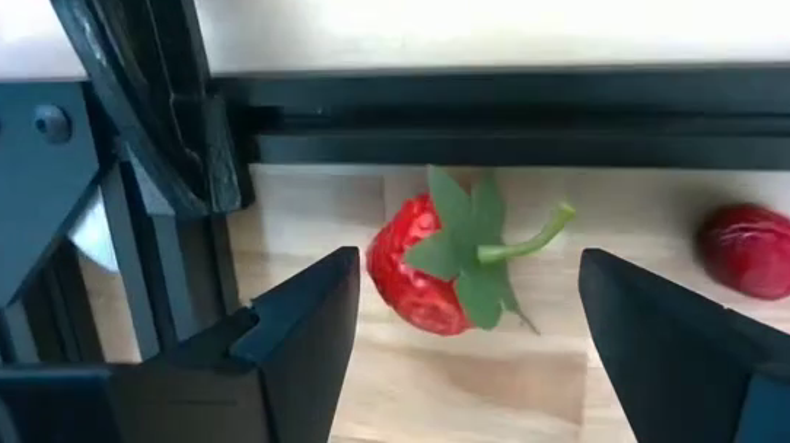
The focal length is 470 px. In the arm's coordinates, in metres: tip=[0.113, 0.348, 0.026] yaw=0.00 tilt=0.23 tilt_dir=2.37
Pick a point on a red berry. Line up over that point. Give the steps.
Red berry: at (758, 249)
Where the gripper would land: (471, 268)
Gap right in the picture: about 0.062 m
Gap up in the picture: about 0.006 m
Picture right, in the arm's axes = (cos(yaw), sin(yaw)) = (cos(0.00), sin(0.00)) = (1.000, 0.000)
Picture up, in the arm's axes = (-sin(yaw), cos(yaw)) = (0.000, 1.000)
Move = gap right * picture right + gap up * picture up = 0.062 * (1.000, 0.000) + 0.006 * (0.000, 1.000) = (0.062, 0.006) m
Target = tip + move = (0.113, 0.348) + (0.062, 0.006) = (0.175, 0.354) m
Length of the move = sqrt(0.062^2 + 0.006^2) = 0.062 m
Lined up already (within 0.02 m)? 0.062 >= 0.02, so no
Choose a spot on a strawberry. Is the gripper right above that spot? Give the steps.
Strawberry: at (427, 268)
Where the gripper would land: (471, 268)
Gap right in the picture: about -0.010 m
Gap up in the picture: about 0.001 m
Picture right, in the arm's axes = (cos(yaw), sin(yaw)) = (cos(0.00), sin(0.00)) = (1.000, 0.000)
Picture up, in the arm's axes = (-sin(yaw), cos(yaw)) = (0.000, 1.000)
Move = gap right * picture right + gap up * picture up = -0.010 * (1.000, 0.000) + 0.001 * (0.000, 1.000) = (-0.010, 0.001) m
Target = tip + move = (0.113, 0.348) + (-0.010, 0.001) = (0.103, 0.349) m
Length of the move = sqrt((-0.010)^2 + 0.001^2) = 0.010 m
Lined up (within 0.02 m)? 0.010 < 0.02, so yes
